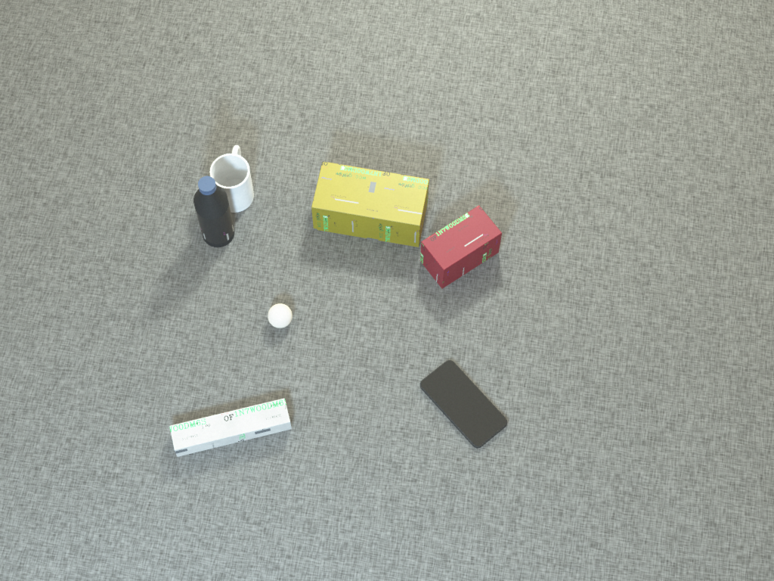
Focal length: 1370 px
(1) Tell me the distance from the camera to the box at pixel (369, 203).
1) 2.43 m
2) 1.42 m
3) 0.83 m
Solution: 1
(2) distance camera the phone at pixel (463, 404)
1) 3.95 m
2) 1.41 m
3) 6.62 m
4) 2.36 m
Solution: 4
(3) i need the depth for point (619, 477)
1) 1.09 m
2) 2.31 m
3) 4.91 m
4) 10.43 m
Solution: 2
